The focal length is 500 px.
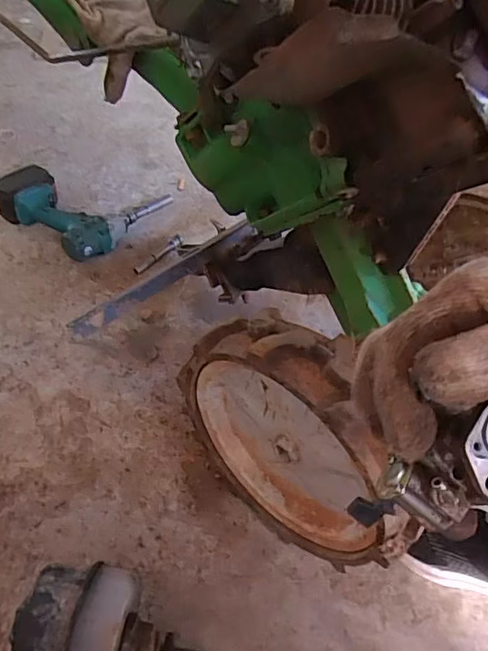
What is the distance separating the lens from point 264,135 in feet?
1.764

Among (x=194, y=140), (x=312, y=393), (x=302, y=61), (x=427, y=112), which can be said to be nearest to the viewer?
(x=302, y=61)

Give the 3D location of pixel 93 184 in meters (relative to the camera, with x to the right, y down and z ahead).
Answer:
(-0.341, -0.314, 1.175)

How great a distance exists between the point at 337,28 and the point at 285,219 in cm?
31.0

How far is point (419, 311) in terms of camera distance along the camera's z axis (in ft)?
0.720

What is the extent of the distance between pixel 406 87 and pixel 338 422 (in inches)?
10.23

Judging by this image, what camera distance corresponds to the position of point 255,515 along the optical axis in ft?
2.136

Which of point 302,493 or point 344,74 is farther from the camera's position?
point 302,493

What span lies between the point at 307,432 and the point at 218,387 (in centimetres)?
13.3

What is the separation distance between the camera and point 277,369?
0.443 meters

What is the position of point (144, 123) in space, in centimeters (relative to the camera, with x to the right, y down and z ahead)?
(-26.3, -53.0, 139.0)

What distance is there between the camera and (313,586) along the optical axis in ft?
1.938

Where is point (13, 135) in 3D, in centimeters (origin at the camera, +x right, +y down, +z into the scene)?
(-56.3, -45.9, 128.0)

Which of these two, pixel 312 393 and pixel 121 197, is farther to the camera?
pixel 121 197

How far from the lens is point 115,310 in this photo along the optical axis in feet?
2.253

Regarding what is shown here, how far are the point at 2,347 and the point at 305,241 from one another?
1.740 ft

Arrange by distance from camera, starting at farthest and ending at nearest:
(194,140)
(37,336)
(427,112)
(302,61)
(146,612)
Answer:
(37,336) → (194,140) → (146,612) → (427,112) → (302,61)

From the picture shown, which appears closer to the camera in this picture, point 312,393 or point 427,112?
point 427,112

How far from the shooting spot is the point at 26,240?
1.004m

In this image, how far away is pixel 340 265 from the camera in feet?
2.121

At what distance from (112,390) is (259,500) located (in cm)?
30.1

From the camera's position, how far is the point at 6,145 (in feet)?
4.088

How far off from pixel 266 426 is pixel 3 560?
369 mm
